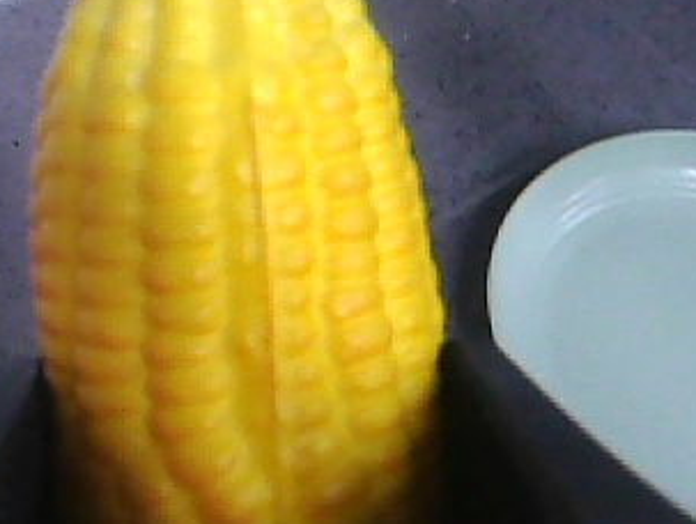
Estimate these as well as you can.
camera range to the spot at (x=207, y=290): 96mm
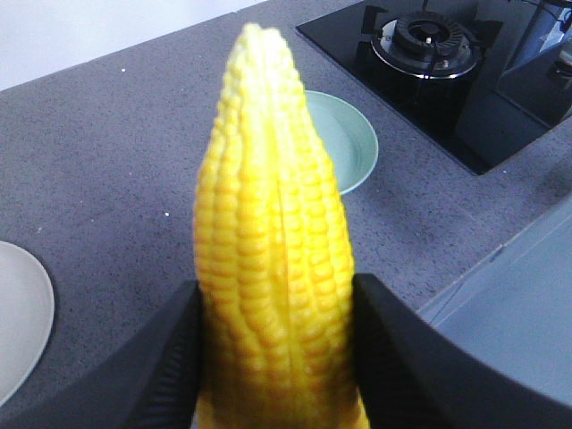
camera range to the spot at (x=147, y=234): 515mm
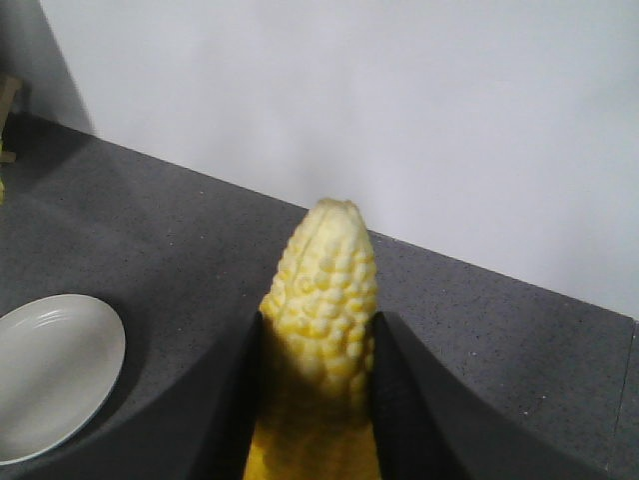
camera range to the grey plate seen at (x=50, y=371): 548mm
